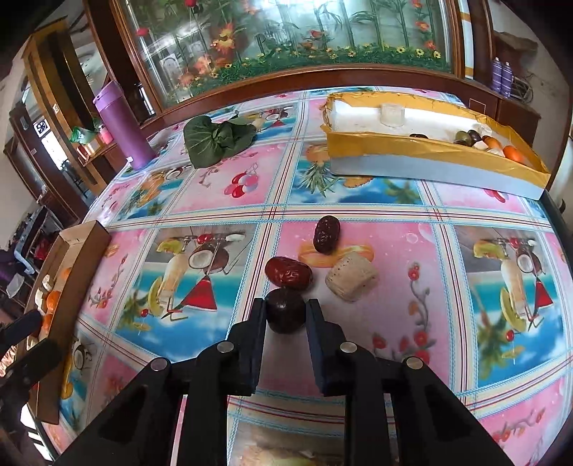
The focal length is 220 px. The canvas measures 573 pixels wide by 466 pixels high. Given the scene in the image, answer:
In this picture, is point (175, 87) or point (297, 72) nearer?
point (297, 72)

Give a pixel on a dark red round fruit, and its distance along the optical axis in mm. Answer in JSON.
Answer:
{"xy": [285, 310], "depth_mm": 118}

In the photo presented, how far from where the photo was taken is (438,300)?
114mm

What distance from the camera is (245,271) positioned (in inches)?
6.40

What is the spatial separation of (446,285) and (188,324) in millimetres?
186

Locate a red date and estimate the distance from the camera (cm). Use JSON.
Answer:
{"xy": [288, 272], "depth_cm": 13.3}

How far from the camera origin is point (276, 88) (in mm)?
918

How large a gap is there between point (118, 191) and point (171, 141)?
0.170m

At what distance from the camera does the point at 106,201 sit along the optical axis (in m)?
0.353

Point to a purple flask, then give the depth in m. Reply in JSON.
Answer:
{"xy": [122, 125], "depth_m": 0.313}

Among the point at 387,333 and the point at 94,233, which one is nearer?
the point at 387,333

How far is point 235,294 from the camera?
0.503 ft

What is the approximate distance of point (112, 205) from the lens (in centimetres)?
32.6

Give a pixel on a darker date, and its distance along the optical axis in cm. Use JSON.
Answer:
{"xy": [326, 234], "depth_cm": 14.6}

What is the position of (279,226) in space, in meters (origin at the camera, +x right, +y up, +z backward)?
(-0.003, 0.017, -0.182)

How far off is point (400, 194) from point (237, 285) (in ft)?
0.521

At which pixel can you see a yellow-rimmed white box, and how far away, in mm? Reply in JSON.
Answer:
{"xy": [412, 151], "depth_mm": 152}

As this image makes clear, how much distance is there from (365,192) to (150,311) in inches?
8.59

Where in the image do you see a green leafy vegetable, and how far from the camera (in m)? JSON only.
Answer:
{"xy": [215, 140], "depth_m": 0.282}

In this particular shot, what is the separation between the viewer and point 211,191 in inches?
9.51

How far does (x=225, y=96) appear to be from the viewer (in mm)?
979

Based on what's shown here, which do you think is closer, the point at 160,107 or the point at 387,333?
the point at 387,333

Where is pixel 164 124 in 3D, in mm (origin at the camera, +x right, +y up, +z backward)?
(-781, 812, -1135)
